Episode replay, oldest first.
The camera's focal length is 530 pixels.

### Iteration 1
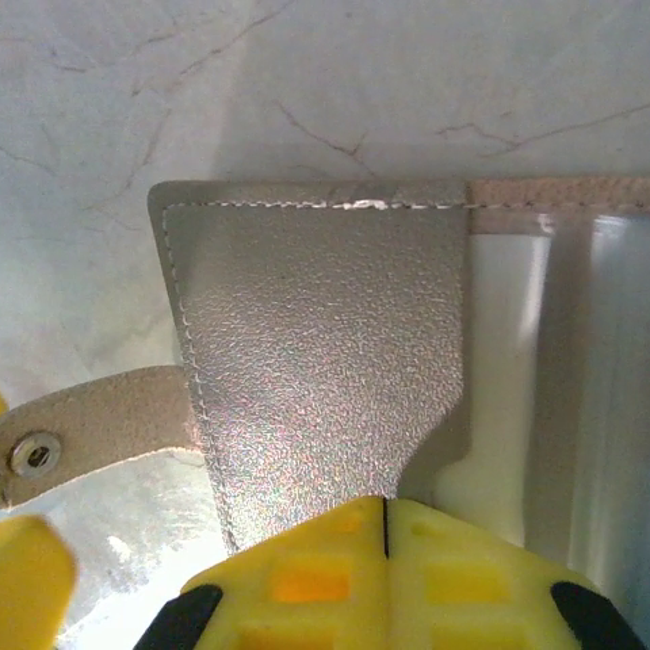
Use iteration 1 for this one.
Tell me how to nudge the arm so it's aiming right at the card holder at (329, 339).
Go 0.4 inches left and 1.2 inches up.


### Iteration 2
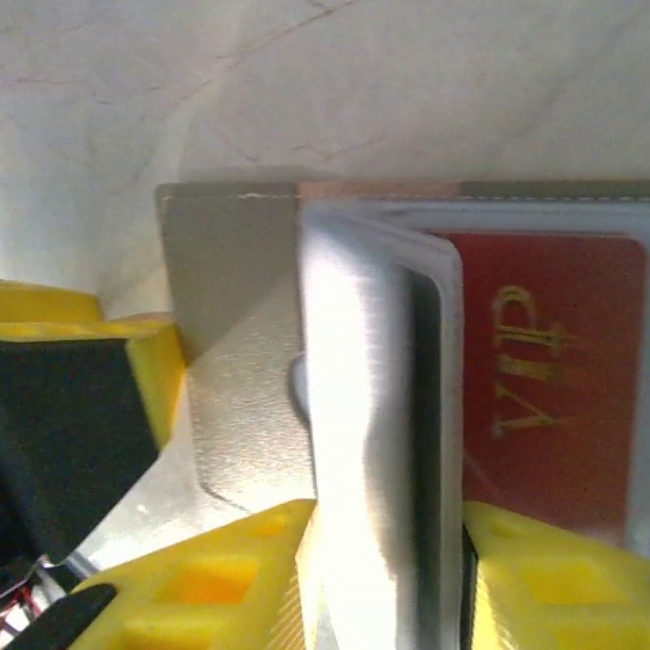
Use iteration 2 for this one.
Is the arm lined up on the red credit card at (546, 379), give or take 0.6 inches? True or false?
false

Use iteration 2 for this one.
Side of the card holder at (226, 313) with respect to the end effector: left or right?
Should be left.

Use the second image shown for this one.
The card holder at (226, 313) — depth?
Around 6.3 inches.

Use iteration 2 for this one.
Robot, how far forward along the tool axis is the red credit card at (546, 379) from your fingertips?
The red credit card at (546, 379) is 0.6 inches ahead.

